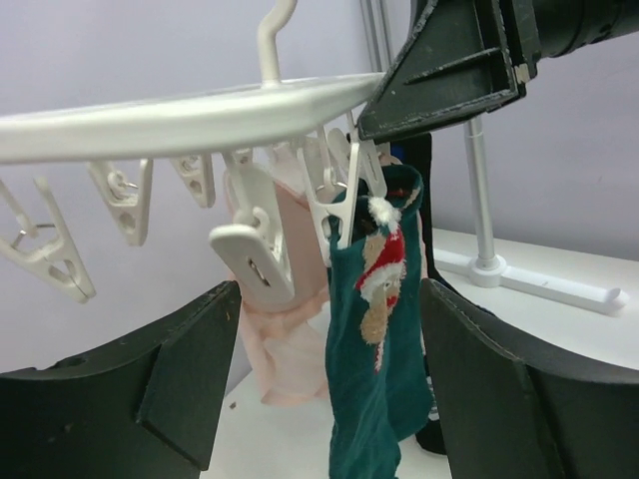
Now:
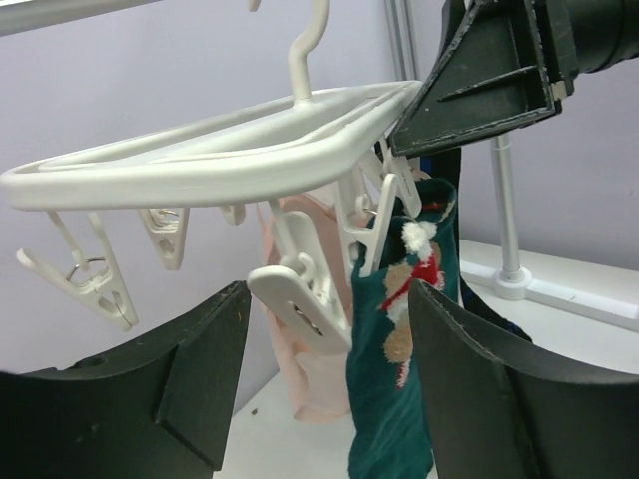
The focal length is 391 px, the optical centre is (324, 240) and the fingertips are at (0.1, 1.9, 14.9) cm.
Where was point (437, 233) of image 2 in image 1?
[402, 220]
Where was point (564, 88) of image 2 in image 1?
[527, 71]
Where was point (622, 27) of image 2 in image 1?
[583, 10]
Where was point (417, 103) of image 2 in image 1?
[384, 86]
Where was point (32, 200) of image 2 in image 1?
out of view
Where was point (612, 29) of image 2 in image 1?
[574, 12]
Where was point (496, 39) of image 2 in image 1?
[461, 21]
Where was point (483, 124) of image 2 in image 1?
[449, 106]
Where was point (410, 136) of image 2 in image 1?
[377, 119]
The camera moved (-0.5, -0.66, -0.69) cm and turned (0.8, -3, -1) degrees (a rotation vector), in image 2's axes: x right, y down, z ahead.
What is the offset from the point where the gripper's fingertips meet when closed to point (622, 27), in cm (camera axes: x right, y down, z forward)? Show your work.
Same point in image 1: (583, 10)
Lens distortion: too large to triangulate
Estimated depth ≈ 20.9 cm
Right of the camera ≈ 16.1 cm
Down from the camera ≈ -11.5 cm
From the fingertips = (right, down, depth) - fingertips = (16.1, -11.5, 20.9) - (0.1, 1.9, 14.9) = (16.0, -13.4, 6.0) cm
Between the fingers? no
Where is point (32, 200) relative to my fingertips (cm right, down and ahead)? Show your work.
Same point in image 1: out of view, so can't triangulate
Estimated depth ≈ 13.2 cm
Right of the camera ≈ -10.0 cm
Down from the camera ≈ -1.4 cm
From the fingertips = (right, down, depth) - fingertips = (-10.0, -1.4, 13.2) - (0.1, 1.9, 14.9) = (-10.1, -3.3, -1.7) cm
Between the fingers? no
